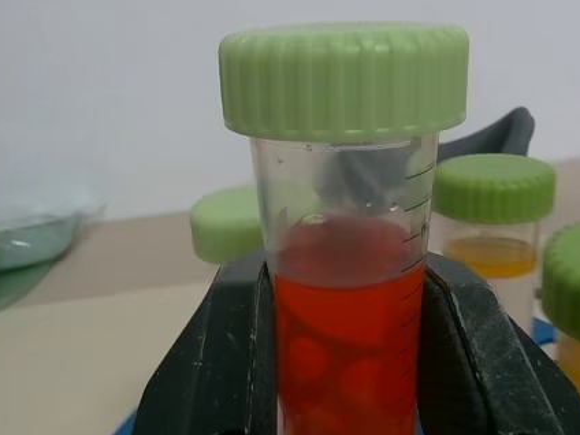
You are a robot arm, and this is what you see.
Q: Can you tell how much farther the camera is from the surface at (x=551, y=257) than from the red tube seen at (x=345, y=370)? Report lengths in inches.
A: Around 1.0 inches.
Q: Can you tell how much farther the camera is from the surface at (x=524, y=163) than from the surface at (x=271, y=211)? Report lengths in inches.
A: Around 3.4 inches.
Q: Can you tell how much farther the camera is from the surface at (x=465, y=245) than from the surface at (x=415, y=36)? Report lengths in inches.
A: Around 3.8 inches.
Q: Distance between the surface at (x=271, y=211) and the surface at (x=442, y=45) please
Report lengths in inches.
A: Around 1.2 inches.
Q: Give me the range from the camera to the surface at (x=442, y=45). Report lengths in inches.
A: Around 2.5 inches.
Q: How far is the surface at (x=365, y=147) from where the picture was taken? Report lengths in inches.
A: Around 2.6 inches.
Q: What's the spatial distance between the red tube seen at (x=345, y=370) and the surface at (x=524, y=163)? Report lengths in inches.
A: Around 4.4 inches.
Q: Tell me how far it is between the surface at (x=365, y=147) and the surface at (x=415, y=36). Report lengths in inches.
A: Around 0.6 inches.
